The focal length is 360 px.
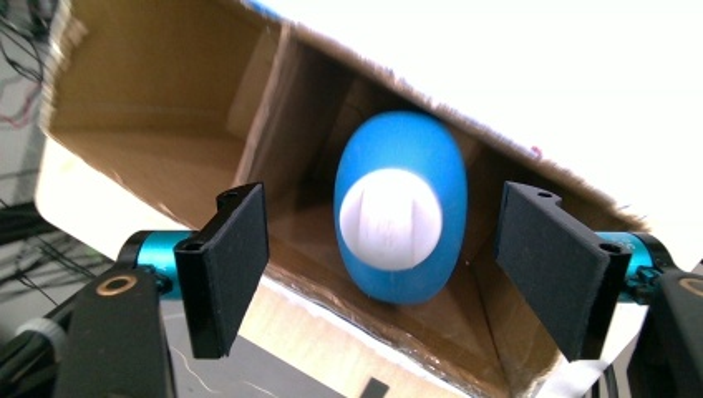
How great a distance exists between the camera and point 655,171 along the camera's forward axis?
10.26 inches

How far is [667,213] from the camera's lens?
0.26 metres

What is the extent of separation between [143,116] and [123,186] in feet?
0.26

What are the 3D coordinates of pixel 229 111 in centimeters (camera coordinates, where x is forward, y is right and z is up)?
(31.8, -10.7, 7.7)

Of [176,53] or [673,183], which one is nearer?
[176,53]

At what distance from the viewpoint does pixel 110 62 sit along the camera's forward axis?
0.602ft

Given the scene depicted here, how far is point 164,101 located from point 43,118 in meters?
0.08

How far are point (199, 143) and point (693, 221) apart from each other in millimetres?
369

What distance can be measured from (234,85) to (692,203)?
1.203 ft

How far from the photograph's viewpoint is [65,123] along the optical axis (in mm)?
174

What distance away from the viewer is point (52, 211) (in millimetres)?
401

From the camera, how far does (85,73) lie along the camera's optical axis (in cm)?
17.3

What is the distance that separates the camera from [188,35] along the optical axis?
9.07 inches

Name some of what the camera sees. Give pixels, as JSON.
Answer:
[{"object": "blue bottle", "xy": [415, 156]}]

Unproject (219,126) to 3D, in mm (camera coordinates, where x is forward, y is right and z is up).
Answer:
(315, -114, 63)

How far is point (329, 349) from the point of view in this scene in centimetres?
37.5

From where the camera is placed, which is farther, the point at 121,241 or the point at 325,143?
the point at 121,241

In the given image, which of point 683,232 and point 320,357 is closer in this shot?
point 683,232
